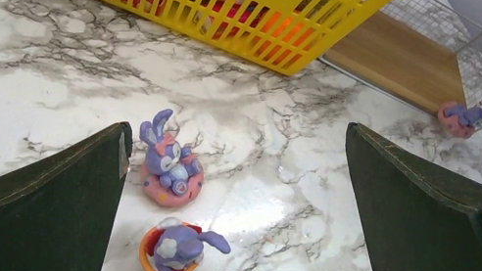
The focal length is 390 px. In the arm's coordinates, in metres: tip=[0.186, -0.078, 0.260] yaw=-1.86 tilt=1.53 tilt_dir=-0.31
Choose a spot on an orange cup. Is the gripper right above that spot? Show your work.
Orange cup: pixel (147, 265)
Going straight down, the gripper lands at: (138, 252)
Error right in the image ≈ 0.009 m
Error up in the image ≈ -0.009 m
Image right, in the arm's axes = (cos(yaw), sin(yaw)) = (cos(-1.86), sin(-1.86)) = (-0.285, -0.958)
Image up, in the arm's axes = (-sin(yaw), cos(yaw)) = (0.958, -0.285)
Move = error right × image right + error up × image up = 0.009 × (-0.285, -0.958) + (-0.009) × (0.958, -0.285) = (-0.011, -0.006) m
Goal = tip + move = (0.186, -0.078) + (-0.011, -0.006) = (0.175, -0.084) m
Distance to move = √((-0.011)² + (-0.006)²) = 0.013 m
Lined up (within 0.02 m)? 0.013 < 0.02, so yes
